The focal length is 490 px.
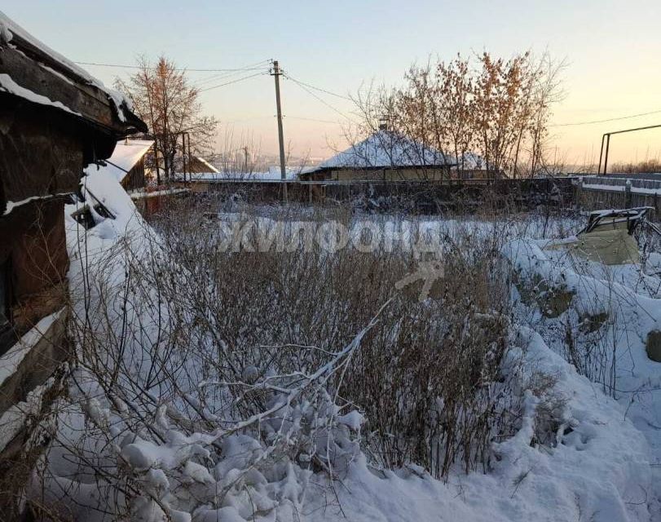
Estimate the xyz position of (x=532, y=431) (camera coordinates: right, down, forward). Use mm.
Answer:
(1329, 1118, 3217)

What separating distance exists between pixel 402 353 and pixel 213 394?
4.46 ft

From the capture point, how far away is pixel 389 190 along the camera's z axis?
49.1 feet

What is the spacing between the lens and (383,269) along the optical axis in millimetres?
3699

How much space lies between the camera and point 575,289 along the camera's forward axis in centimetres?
520

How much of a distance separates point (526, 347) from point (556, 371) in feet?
0.95

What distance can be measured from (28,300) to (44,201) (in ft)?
1.48

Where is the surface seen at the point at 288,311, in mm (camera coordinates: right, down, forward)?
(-318, 376, 3674)

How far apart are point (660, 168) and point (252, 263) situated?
26603 mm

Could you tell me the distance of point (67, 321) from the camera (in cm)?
266

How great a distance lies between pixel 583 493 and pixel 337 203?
580cm

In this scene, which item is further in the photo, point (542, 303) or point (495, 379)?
point (542, 303)

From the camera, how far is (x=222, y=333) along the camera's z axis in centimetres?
328

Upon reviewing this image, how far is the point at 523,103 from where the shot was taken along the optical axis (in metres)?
16.0

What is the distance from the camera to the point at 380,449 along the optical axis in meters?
3.00

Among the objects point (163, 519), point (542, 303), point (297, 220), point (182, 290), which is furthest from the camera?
point (297, 220)

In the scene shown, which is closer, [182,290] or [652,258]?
[182,290]

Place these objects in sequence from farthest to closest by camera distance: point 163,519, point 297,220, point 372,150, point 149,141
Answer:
point 372,150, point 149,141, point 297,220, point 163,519

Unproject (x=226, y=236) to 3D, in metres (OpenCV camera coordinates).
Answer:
(-1.12, -0.27, 5.30)

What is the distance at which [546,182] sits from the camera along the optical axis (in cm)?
1464

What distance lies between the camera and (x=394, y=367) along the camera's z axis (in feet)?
10.2

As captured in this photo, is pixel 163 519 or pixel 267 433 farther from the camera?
pixel 267 433

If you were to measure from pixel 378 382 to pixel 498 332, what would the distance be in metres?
1.19
